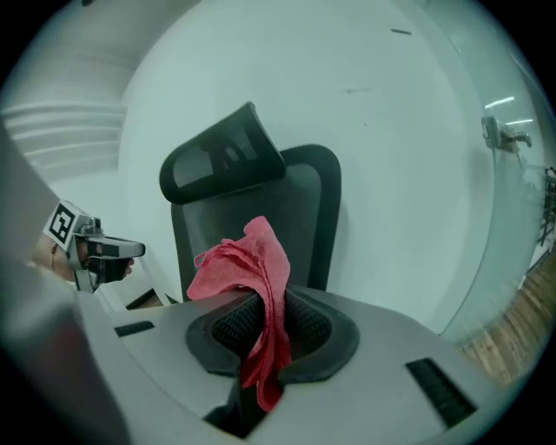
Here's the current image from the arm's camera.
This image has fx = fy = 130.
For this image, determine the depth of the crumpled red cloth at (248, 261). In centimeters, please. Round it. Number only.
10

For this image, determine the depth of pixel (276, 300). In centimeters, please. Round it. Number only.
9

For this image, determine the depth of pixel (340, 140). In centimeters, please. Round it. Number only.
27

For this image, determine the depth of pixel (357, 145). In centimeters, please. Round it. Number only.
26

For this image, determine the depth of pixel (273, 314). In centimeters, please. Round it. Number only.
9

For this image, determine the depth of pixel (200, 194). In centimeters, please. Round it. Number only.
31

